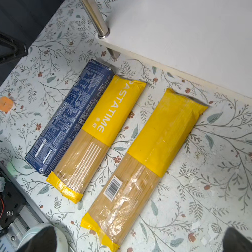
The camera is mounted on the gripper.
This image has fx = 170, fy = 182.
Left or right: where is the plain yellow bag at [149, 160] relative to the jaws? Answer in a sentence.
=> Aligning the TCP with the plain yellow bag at [149, 160] requires a shift to the right.
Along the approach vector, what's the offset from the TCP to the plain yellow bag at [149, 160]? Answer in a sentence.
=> Looking down the gripper's axis, the fingertips are behind the plain yellow bag at [149, 160] by 195 mm.
